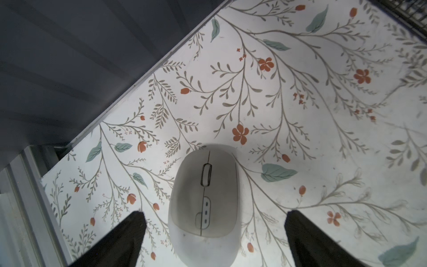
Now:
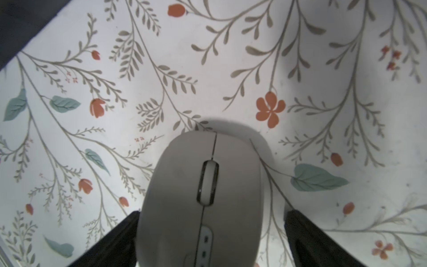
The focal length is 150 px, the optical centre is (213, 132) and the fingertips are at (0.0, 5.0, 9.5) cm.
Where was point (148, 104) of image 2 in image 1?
[171, 140]
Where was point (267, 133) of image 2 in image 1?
[241, 147]
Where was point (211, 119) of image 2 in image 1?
[208, 144]
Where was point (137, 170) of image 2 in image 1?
[165, 182]
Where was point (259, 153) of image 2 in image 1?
[238, 161]
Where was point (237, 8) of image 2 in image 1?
[215, 86]
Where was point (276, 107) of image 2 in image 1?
[244, 132]
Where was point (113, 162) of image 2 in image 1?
[150, 179]
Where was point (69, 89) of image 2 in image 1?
[126, 138]
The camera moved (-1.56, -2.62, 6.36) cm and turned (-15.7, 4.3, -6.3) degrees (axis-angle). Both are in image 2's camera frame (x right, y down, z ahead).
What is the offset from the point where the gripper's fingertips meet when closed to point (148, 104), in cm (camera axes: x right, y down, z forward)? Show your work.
Match in image 1: (171, 140)
Lens distortion: small, but non-square pixels can throw off triangulation
Depth ≈ 10.1 cm
Right of the camera = (x − centre x) × depth ÷ focal length = (148 − 213) × 10.1 ÷ 150 = -4.4 cm
Down from the camera = (y − centre y) × depth ÷ focal length = (104 − 132) × 10.1 ÷ 150 = -1.9 cm
Offset = (right, down, depth) − fingertips = (-4.4, -1.9, 10.1) − (0.0, 5.0, 9.5) = (-4.4, -6.9, 0.6) cm
Between the fingers? no
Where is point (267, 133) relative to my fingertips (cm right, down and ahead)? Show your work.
Match in image 1: (241, 147)
Lens distortion: small
With the camera's turn undone = (241, 147) rotated by (15.7, -4.3, 6.3) degrees = (230, 108)
Disparity in x = 230 − 267 = -37 px
Pixels from centre = 230 − 213 = 17 px
Depth = (focal length × move right − pixels from centre × move ahead) ÷ disparity = (150 × (-1.56) − 17 × 6.36) ÷ (-37) = (-234 − 108.12) ÷ (-37) = -342.12 ÷ (-37) = 9.2 cm
Right of the camera = (x − centre x) × depth ÷ focal length = (267 − 213) × 9.2 ÷ 150 = 3.3 cm
Down from the camera = (y − centre y) × depth ÷ focal length = (133 − 132) × 9.2 ÷ 150 = 0.1 cm
Offset = (right, down, depth) − fingertips = (3.3, 0.1, 9.2) − (0.0, 5.0, 9.5) = (3.3, -4.9, -0.3) cm
Between the fingers? no
